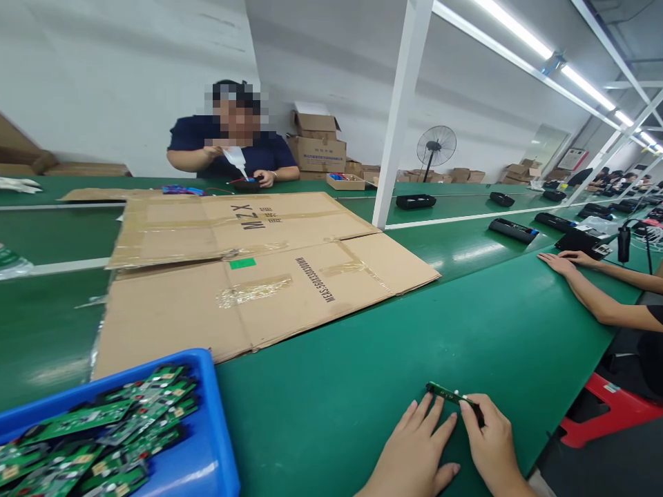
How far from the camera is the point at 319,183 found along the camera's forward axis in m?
1.411

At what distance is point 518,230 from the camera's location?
85.9cm

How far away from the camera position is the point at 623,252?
1.834 ft

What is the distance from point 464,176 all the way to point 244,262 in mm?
4990

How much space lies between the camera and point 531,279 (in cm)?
57.3

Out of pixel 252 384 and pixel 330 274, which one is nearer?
pixel 252 384

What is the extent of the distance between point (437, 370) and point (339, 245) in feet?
1.728

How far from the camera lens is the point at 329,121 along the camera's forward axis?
2.640m

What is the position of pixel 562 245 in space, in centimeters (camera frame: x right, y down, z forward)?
(108.4, -2.0, 75.2)

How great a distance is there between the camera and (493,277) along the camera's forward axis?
0.599 metres

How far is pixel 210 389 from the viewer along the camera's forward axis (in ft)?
1.275

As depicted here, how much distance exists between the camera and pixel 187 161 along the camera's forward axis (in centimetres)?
123.7

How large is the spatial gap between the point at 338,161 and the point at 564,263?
2993 mm

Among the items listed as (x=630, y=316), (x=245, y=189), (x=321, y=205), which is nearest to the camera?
(x=630, y=316)

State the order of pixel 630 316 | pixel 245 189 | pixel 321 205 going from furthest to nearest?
pixel 245 189 > pixel 321 205 > pixel 630 316

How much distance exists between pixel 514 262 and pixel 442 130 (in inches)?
122.25

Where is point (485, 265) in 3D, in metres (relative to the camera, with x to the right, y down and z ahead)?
(0.548, 0.088, 0.678)

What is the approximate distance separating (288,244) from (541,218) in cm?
154.7

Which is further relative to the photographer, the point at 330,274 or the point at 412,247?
the point at 412,247

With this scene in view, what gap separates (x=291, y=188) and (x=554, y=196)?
2420 mm

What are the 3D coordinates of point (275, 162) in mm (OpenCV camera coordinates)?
(-285, -636, 1430)

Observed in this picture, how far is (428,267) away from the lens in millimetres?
636

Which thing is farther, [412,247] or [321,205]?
[321,205]
